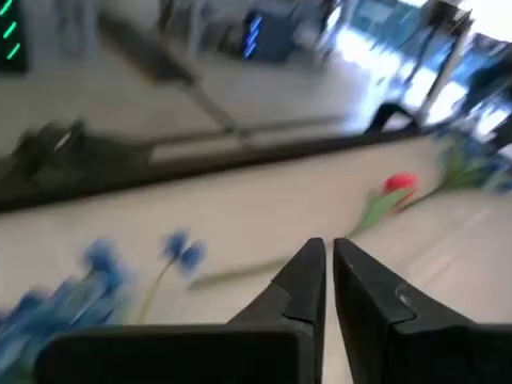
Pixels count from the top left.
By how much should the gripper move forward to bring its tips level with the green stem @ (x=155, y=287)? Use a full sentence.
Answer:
To be level with the green stem @ (x=155, y=287), the gripper must still advance 12.4 cm.
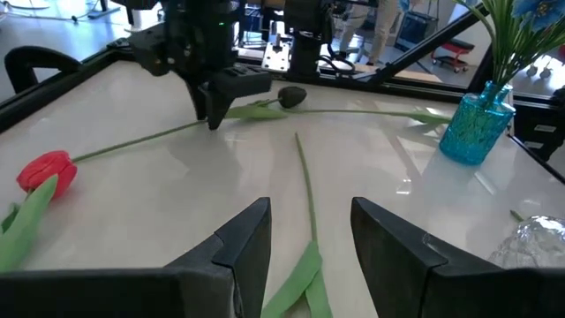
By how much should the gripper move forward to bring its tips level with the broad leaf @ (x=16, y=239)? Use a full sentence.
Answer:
To be level with the broad leaf @ (x=16, y=239), the gripper must still advance 7.9 cm.
